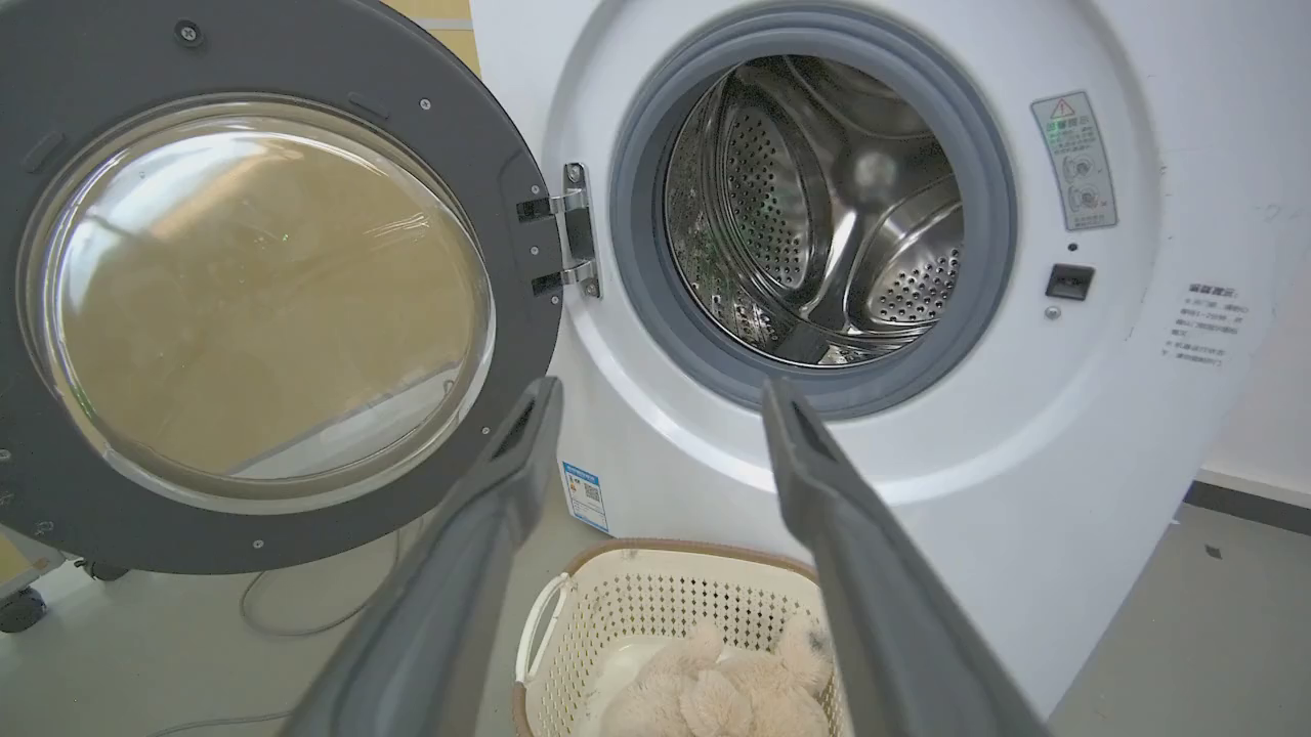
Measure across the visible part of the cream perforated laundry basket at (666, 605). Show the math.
Physical size ≈ 27.6 cm
Opposite edges: (517, 684), (765, 554)
Apparent size = sqrt((765 - 517)^2 + (684 - 554)^2) = 280 px
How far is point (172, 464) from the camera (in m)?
0.353
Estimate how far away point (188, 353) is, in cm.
33.8
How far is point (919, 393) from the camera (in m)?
0.404
